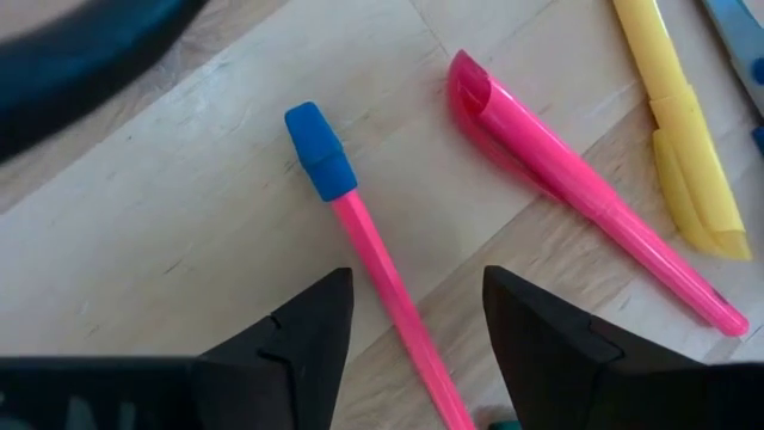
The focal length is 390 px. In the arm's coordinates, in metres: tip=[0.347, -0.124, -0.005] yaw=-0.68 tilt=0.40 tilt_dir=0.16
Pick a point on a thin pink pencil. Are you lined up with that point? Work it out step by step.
Thin pink pencil: at (382, 269)
Where the gripper would land: (415, 283)
Gap right in the picture: about -0.011 m
Gap up in the picture: about 0.006 m
Picture right, in the arm's axes = (cos(yaw), sin(yaw)) = (cos(-0.68), sin(-0.68)) = (0.778, -0.629)
Picture up, in the arm's axes = (-sin(yaw), cos(yaw)) = (0.629, 0.778)
Move = gap right * picture right + gap up * picture up = -0.011 * (0.778, -0.629) + 0.006 * (0.629, 0.778) = (-0.005, 0.012) m
Goal = tip + move = (0.347, -0.124) + (-0.005, 0.012) = (0.342, -0.112) m
Distance to move = sqrt((-0.005)^2 + 0.012^2) = 0.013 m
Lined up (within 0.02 m)? 0.013 < 0.02, so yes
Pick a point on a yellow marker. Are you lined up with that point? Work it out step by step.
Yellow marker: at (681, 133)
Where the gripper would land: (415, 283)
Gap right in the picture: about 0.084 m
Gap up in the picture: about 0.045 m
Picture right, in the arm's axes = (cos(yaw), sin(yaw)) = (cos(-0.68), sin(-0.68)) = (0.778, -0.629)
Picture up, in the arm's axes = (-sin(yaw), cos(yaw)) = (0.629, 0.778)
Move = gap right * picture right + gap up * picture up = 0.084 * (0.778, -0.629) + 0.045 * (0.629, 0.778) = (0.094, -0.018) m
Goal = tip + move = (0.347, -0.124) + (0.094, -0.018) = (0.441, -0.142) m
Distance to move = sqrt(0.094^2 + (-0.018)^2) = 0.096 m
Lined up (within 0.02 m)? 0.096 >= 0.02, so no
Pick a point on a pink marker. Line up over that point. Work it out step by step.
Pink marker: at (585, 197)
Where the gripper would land: (415, 283)
Gap right in the picture: about 0.050 m
Gap up in the picture: about 0.025 m
Picture right, in the arm's axes = (cos(yaw), sin(yaw)) = (cos(-0.68), sin(-0.68)) = (0.778, -0.629)
Picture up, in the arm's axes = (-sin(yaw), cos(yaw)) = (0.629, 0.778)
Move = gap right * picture right + gap up * picture up = 0.050 * (0.778, -0.629) + 0.025 * (0.629, 0.778) = (0.055, -0.012) m
Goal = tip + move = (0.347, -0.124) + (0.055, -0.012) = (0.402, -0.136) m
Distance to move = sqrt(0.055^2 + (-0.012)^2) = 0.056 m
Lined up before moving (within 0.02 m)? 0.056 >= 0.02, so no
